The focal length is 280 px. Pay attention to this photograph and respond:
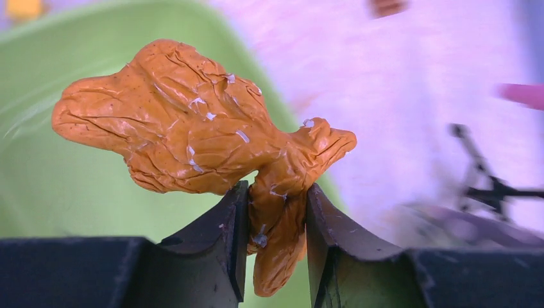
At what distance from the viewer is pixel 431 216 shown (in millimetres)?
418

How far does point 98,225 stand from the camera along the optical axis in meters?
0.28

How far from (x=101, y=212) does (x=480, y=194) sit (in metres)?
0.50

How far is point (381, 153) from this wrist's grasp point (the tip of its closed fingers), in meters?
0.31

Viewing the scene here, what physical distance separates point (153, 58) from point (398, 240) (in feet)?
1.33

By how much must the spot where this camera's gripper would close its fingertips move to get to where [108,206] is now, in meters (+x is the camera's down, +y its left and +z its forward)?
(0.034, 0.172, 0.131)

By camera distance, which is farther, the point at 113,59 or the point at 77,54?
the point at 113,59

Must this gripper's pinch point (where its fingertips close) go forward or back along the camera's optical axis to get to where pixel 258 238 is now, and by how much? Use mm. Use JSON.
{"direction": "back", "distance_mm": 25}

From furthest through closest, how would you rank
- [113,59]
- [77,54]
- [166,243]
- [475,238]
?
[475,238], [113,59], [77,54], [166,243]

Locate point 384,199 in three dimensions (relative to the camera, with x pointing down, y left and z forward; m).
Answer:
(0.066, -0.158, 0.404)

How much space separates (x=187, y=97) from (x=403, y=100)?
16.09 inches

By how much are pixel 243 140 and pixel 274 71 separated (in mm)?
275

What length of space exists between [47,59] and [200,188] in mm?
230

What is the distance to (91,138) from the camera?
110 millimetres

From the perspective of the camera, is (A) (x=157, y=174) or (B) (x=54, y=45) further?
(B) (x=54, y=45)

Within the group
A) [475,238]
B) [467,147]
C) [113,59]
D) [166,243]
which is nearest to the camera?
[166,243]

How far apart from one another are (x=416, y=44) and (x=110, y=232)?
0.52 m

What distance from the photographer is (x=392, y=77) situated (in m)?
0.44

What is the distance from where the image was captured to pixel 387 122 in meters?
0.42

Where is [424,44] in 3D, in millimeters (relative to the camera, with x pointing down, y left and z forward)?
(-187, -253, 470)

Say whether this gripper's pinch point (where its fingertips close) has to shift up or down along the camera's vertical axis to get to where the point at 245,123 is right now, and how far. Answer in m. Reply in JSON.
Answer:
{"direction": "up", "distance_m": 0.032}

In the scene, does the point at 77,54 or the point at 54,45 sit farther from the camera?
the point at 77,54

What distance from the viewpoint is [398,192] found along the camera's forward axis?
41.4 centimetres

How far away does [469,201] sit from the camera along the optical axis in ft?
1.41

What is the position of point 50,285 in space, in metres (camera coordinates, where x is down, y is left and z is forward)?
(0.015, 0.025, 0.031)

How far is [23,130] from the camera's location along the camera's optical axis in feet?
0.86

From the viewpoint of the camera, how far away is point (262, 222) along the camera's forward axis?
12.2cm
